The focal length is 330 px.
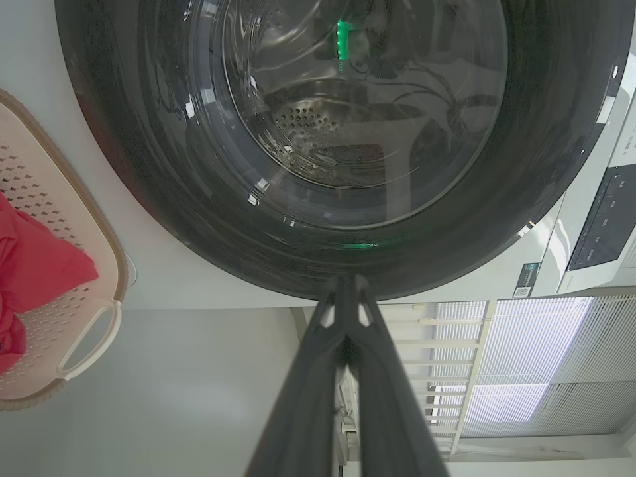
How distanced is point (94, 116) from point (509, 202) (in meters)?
0.432

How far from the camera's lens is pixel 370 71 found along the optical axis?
12.57 inches

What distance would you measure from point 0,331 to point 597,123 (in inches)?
24.18

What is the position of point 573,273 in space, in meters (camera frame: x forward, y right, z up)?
(0.426, 0.363, -0.050)

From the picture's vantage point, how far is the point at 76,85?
31.3cm

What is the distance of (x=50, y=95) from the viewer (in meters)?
0.344

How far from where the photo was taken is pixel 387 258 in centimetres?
39.1

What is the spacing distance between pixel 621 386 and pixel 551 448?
69.3 centimetres

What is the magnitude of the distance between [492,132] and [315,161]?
0.640ft

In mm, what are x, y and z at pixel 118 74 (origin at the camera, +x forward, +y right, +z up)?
(301, -183, 151)

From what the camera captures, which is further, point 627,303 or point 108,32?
point 627,303

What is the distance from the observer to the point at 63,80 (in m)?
0.333

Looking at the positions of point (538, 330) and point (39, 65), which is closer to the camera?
point (39, 65)

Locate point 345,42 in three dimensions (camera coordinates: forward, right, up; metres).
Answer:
(0.310, 0.027, 0.194)

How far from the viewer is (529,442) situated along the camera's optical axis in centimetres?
226.5

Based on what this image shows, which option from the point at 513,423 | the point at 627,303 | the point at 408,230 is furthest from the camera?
the point at 513,423

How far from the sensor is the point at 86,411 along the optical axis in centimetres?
54.6

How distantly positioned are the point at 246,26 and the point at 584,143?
1.152ft

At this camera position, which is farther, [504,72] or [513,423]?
[513,423]

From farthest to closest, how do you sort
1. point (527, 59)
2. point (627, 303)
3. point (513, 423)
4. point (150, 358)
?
point (513, 423), point (627, 303), point (150, 358), point (527, 59)

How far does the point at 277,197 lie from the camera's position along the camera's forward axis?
0.402 m

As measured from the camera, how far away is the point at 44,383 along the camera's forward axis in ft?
1.139

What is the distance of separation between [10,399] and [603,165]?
26.27 inches
